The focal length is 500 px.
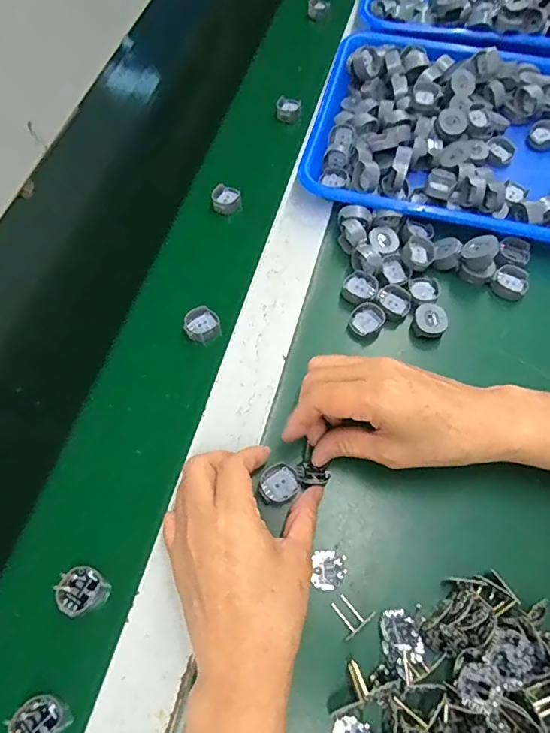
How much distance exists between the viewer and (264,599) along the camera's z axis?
0.26 metres

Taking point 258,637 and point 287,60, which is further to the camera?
point 287,60

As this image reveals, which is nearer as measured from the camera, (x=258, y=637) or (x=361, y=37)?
(x=258, y=637)

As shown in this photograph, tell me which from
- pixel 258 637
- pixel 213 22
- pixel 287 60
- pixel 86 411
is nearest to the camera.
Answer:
pixel 258 637

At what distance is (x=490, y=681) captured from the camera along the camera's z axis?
278 mm

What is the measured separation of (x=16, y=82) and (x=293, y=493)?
90.4cm

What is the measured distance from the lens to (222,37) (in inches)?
51.85

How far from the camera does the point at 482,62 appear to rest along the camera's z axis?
0.49 m

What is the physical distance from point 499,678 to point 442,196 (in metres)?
0.36

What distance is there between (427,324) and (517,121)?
26.4cm

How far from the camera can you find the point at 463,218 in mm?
424

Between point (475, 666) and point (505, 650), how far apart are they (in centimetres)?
2.0

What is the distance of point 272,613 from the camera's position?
0.855ft

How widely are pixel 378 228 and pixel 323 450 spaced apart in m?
0.21

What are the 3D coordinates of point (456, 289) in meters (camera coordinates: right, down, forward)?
(0.154, -0.065, 0.422)

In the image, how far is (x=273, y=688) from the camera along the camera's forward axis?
24.7 cm

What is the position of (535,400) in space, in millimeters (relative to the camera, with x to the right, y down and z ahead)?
(165, 22, 316)

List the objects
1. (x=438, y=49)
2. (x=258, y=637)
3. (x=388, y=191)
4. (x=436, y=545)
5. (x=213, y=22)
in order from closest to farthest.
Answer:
(x=258, y=637)
(x=436, y=545)
(x=388, y=191)
(x=438, y=49)
(x=213, y=22)

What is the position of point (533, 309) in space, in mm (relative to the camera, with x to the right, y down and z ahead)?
(217, -48, 416)

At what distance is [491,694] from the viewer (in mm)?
275

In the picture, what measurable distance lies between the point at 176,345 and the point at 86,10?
719mm

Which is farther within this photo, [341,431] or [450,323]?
[450,323]

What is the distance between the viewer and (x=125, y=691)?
29.7cm
